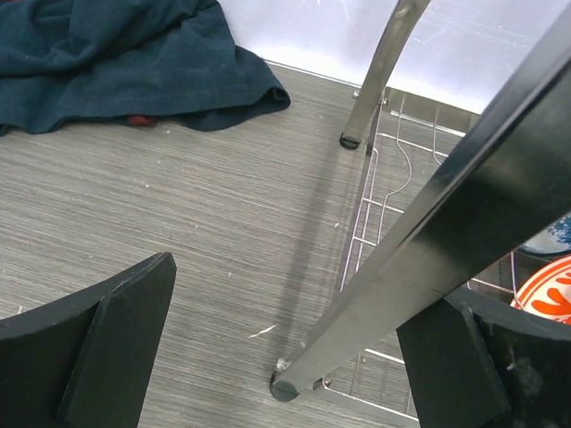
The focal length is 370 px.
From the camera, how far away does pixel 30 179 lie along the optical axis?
33.4cm

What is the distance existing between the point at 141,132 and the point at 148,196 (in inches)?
3.31

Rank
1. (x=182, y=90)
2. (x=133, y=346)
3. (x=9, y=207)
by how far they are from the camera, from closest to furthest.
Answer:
1. (x=133, y=346)
2. (x=9, y=207)
3. (x=182, y=90)

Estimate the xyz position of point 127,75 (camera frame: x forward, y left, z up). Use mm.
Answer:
(374, 163, 143)

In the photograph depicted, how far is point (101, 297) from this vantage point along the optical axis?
95 millimetres

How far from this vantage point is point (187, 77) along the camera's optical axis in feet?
1.235

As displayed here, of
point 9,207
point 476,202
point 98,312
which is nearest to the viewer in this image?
point 476,202

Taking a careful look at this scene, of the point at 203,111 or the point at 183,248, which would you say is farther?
the point at 203,111

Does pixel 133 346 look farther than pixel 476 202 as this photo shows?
Yes

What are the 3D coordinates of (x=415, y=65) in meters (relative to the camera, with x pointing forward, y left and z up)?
(0.452, -0.161, 0.184)

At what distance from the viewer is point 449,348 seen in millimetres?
92

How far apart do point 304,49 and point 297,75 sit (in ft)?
0.122

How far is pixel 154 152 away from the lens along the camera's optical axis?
1.209ft

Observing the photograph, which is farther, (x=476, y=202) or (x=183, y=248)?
(x=183, y=248)

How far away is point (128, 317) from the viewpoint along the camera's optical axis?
0.107 meters

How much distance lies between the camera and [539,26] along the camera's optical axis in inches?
15.22

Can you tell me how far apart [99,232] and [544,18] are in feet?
1.605

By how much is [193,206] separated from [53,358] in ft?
0.898

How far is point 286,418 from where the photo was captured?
0.258 m

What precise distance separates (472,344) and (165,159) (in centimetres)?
33.9

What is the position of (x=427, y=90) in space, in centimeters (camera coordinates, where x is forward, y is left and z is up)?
(47.2, -18.4, 16.0)

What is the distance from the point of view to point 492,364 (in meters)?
0.073

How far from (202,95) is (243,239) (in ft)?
0.520
